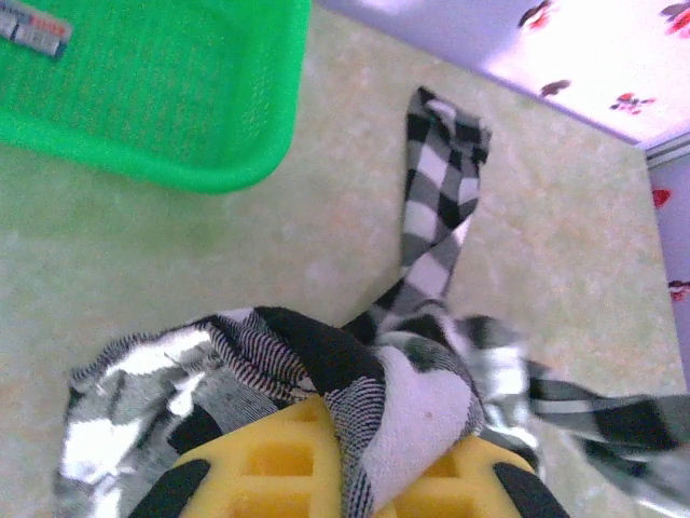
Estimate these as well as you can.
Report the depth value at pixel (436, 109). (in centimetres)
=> About 49.4 cm.
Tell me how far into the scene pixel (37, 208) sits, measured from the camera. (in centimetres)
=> About 30.2 cm.
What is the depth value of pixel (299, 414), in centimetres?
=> About 8.0 cm.
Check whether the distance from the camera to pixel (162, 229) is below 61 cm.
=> Yes.
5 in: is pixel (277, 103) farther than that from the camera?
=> Yes.
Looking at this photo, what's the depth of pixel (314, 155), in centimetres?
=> About 42.2 cm.
